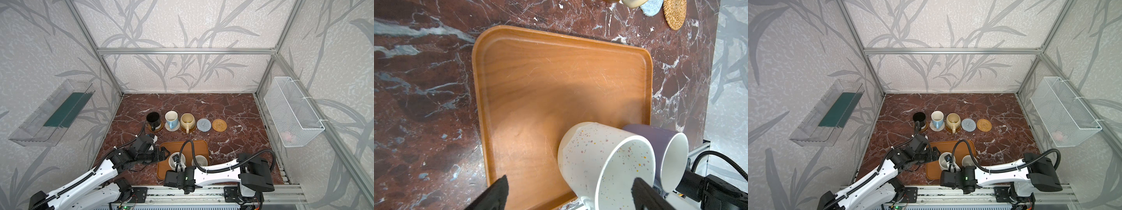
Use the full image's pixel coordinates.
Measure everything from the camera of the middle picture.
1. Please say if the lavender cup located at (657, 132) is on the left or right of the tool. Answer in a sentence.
Horizontally, the lavender cup located at (657, 132) is offset from the gripper to the right.
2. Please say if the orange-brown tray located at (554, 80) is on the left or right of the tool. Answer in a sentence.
Horizontally, the orange-brown tray located at (554, 80) is offset from the gripper to the left.
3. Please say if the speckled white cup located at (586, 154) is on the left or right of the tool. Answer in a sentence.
Horizontally, the speckled white cup located at (586, 154) is offset from the gripper to the right.
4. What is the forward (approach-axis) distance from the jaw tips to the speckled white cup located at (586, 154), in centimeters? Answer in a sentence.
Counting only the direction the gripper points, the speckled white cup located at (586, 154) is ahead of the jaw tips by 5.0 cm.
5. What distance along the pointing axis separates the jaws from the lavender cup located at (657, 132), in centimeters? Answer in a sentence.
The fingertips would come level with the lavender cup located at (657, 132) after a forward move of 11.4 cm.
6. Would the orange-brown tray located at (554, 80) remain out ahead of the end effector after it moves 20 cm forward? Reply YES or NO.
NO
